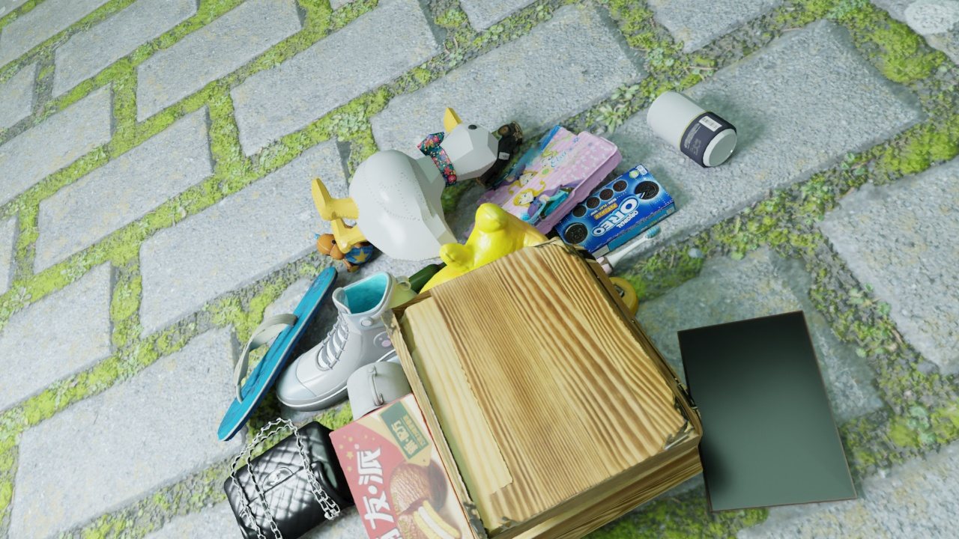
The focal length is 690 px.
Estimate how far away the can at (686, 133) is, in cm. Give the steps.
Opposite edges: (653, 101), (731, 154)
True size parallel to the image plane ≈ 12.8 cm
Size in pixels = √((731 − 653)² + (154 − 101)²) = 94 px
Distance = focal length × true size / size in pixels = 690 × 12.8 / 94 = 94.0 cm
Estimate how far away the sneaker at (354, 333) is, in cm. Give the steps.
Opposite edges: (391, 273), (305, 411)
True size parallel to the image plane ≈ 21.7 cm
Size in pixels = √((391 − 305)² + (411 − 273)²) = 163 px
Distance = focal length × true size / size in pixels = 690 × 21.7 / 163 = 91.9 cm
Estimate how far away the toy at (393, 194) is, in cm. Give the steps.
Opposite edges: (334, 240), (497, 151)
True size parallel to the image plane ≈ 25.9 cm
Size in pixels = √((497 − 334)² + (240 − 151)²) = 186 px
Distance = focal length × true size / size in pixels = 690 × 25.9 / 186 = 96.1 cm
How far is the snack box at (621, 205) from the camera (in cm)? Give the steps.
Opposite edges: (567, 243), (660, 184)
True size parallel to the image plane ≈ 14.8 cm
Size in pixels = √((660 − 567)² + (243 − 184)²) = 110 px
Distance = focal length × true size / size in pixels = 690 × 14.8 / 110 = 92.8 cm
